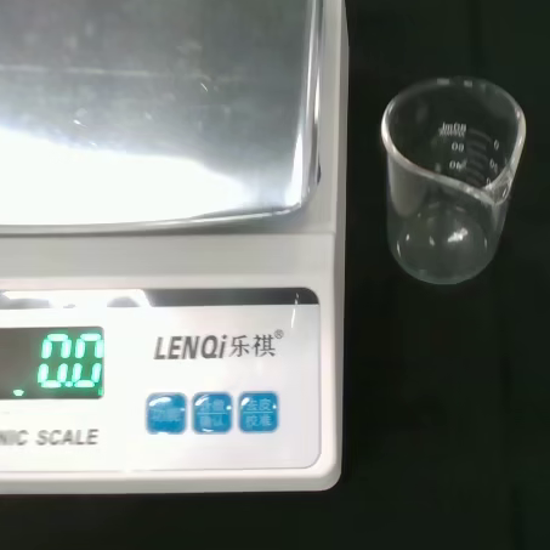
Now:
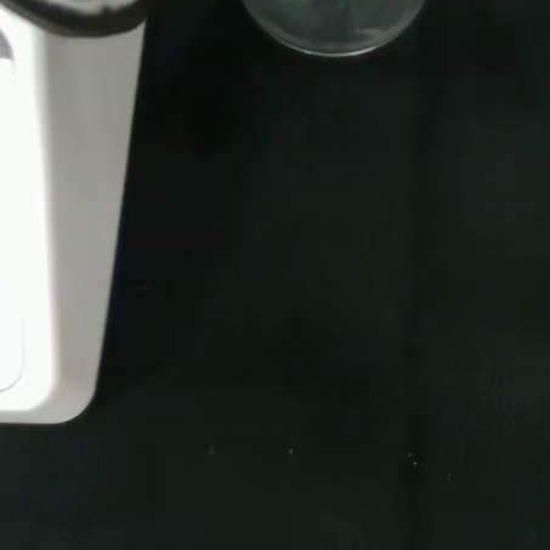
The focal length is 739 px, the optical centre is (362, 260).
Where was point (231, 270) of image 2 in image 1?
[399, 406]
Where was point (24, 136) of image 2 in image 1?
[322, 340]
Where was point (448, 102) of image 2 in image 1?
[511, 307]
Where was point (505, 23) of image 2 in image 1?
[539, 262]
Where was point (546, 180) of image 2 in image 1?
out of view
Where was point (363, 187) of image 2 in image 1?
[468, 357]
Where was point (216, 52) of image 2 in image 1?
[379, 286]
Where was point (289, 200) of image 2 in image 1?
[427, 366]
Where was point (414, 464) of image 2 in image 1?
[513, 513]
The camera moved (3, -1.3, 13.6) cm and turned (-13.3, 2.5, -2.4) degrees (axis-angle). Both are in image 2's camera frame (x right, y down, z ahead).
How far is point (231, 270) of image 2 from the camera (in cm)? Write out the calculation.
Match in image 1: (399, 406)
Lens distortion: small
Corrected for the turn = (399, 406) rotated by (13.3, -2.5, 2.4) degrees = (364, 233)
Shift in x = 364 - 231 = 133 px
Pixels from centre = 364 - 362 = 2 px
Depth = (focal length × move right - pixels from centre × move ahead) / shift = (739 × 3 - 2 × 13.6) / 133 = (2217 - 27.2) / 133 = 2189.8 / 133 = 16.5 cm
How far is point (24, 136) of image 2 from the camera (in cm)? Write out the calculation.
Match in image 1: (322, 340)
Lens distortion: small
Corrected for the turn = (322, 340) rotated by (13.3, -2.5, 2.4) degrees = (290, 165)
Shift in x = 290 - 24 = 266 px
Pixels from centre = 290 - 362 = -72 px
Depth = (focal length × move right - pixels from centre × move ahead) / shift = (739 × 3 - (-72) × 13.6) / 266 = (2217 - (-979.2)) / 266 = 3196.2 / 266 = 12.0 cm
